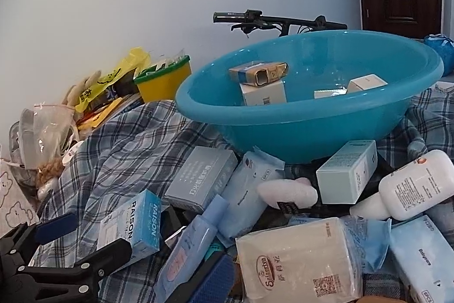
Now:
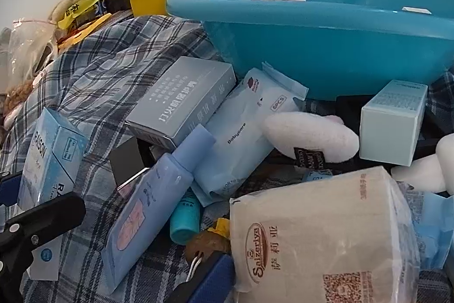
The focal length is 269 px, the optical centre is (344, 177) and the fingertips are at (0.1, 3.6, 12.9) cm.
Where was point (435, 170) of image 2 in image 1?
[378, 203]
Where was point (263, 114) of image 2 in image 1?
[257, 183]
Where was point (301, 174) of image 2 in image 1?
[287, 219]
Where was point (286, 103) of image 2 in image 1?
[271, 174]
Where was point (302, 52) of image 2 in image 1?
[279, 135]
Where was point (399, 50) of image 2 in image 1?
[346, 120]
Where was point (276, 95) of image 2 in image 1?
[264, 169]
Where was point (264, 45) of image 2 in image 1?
[253, 134]
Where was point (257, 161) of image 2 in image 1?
[259, 214]
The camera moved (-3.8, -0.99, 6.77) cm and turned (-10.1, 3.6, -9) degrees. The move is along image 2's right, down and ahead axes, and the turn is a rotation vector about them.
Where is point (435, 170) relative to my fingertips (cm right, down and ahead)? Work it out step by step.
Match in image 1: (378, 203)
Lens distortion: small
Without the rotation = (378, 203) rotated by (10.1, -3.6, 9) degrees = (360, 159)
Shift in x = 360 - 435 = -75 px
Pixels from centre = 360 - 344 = 16 px
Depth = (focal length * move right - pixels from centre * move ahead) / shift = (269 * (-3.8) - 16 * 6.77) / (-75) = (-1022.2 - 108.32) / (-75) = -1130.52 / (-75) = 15.1 cm
Right of the camera: about 5.3 cm
Down from the camera: about -0.4 cm
Offset = (right, down, depth) - fingertips = (5.3, -0.4, 15.1) - (0.1, 3.6, 12.9) = (5.2, -4.0, 2.2) cm
Between the fingers? no
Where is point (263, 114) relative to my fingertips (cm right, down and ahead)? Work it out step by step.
Match in image 1: (257, 183)
Lens distortion: small
Without the rotation = (257, 183) rotated by (10.1, -3.6, 9) degrees = (240, 119)
Shift in x = 240 - 263 = -23 px
Pixels from centre = 240 - 344 = -104 px
Depth = (focal length * move right - pixels from centre * move ahead) / shift = (269 * (-3.8) - (-104) * 6.77) / (-23) = (-1022.2 - (-704.08)) / (-23) = -318.12 / (-23) = 13.8 cm
Right of the camera: about -4.3 cm
Down from the camera: about -3.3 cm
Offset = (right, down, depth) - fingertips = (-4.3, -3.3, 13.8) - (0.1, 3.6, 12.9) = (-4.4, -6.9, 0.9) cm
Between the fingers? no
